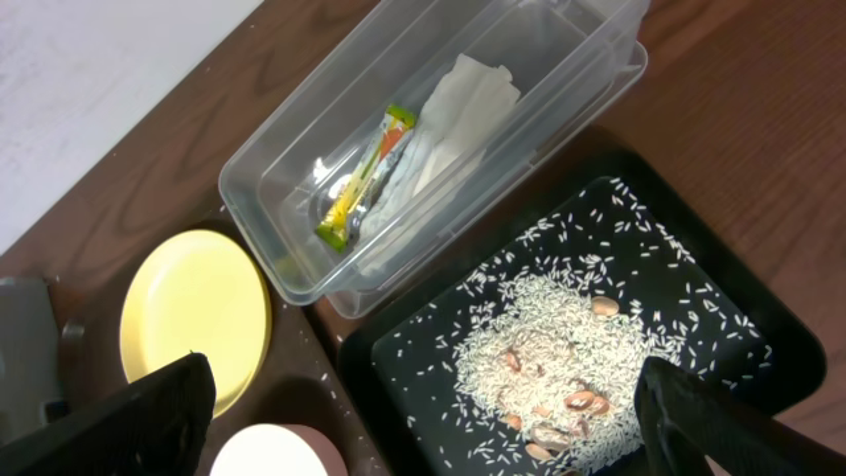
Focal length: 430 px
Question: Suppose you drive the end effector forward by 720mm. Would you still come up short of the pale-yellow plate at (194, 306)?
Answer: nope

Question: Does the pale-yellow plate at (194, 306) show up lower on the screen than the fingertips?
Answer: Nope.

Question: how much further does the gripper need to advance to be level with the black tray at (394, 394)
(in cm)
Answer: About 19.7cm along the axis.

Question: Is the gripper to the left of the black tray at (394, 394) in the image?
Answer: nope

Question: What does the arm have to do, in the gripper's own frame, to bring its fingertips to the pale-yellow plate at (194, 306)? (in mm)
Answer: It's 232mm left, 175mm down and 295mm forward.

